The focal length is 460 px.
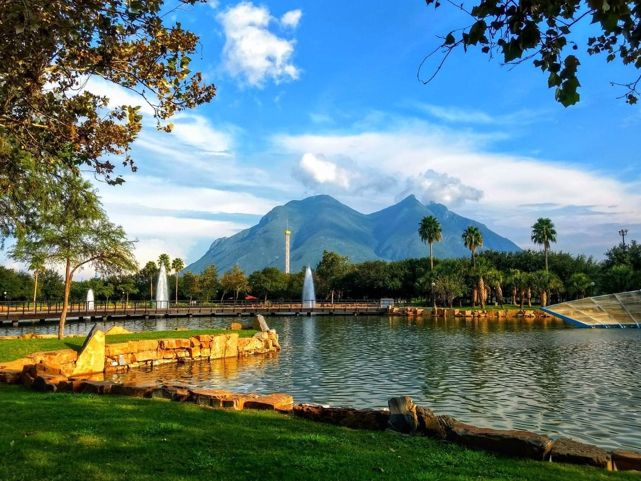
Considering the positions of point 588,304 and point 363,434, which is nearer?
point 363,434

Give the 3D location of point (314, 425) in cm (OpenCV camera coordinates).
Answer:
(-10, 329, 817)

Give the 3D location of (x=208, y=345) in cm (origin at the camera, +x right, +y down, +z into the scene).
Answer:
(-533, 504, 2210)

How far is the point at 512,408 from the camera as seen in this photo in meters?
11.8

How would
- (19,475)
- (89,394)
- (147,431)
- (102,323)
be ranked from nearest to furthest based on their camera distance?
1. (19,475)
2. (147,431)
3. (89,394)
4. (102,323)

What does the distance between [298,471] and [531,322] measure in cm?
5043

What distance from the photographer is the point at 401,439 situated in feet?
24.2

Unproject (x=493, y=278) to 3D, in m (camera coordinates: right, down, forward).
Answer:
(28.01, 6.10, 73.24)

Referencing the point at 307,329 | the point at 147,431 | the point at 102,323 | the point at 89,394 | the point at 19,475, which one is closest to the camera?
the point at 19,475

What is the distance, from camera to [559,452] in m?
6.37

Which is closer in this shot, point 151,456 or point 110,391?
point 151,456

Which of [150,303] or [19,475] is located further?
[150,303]

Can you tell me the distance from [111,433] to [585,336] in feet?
116

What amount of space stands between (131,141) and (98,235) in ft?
56.1

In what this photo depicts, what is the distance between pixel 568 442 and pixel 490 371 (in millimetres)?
11626

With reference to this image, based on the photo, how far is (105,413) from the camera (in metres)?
8.41

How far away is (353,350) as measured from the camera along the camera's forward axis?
25.2 meters

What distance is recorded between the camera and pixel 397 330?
39.7m

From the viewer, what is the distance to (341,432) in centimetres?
781

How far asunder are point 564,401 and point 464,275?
6689cm

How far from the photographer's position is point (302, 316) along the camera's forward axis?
62180 mm

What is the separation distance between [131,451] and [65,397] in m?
5.12

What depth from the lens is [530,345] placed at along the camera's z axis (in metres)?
27.1
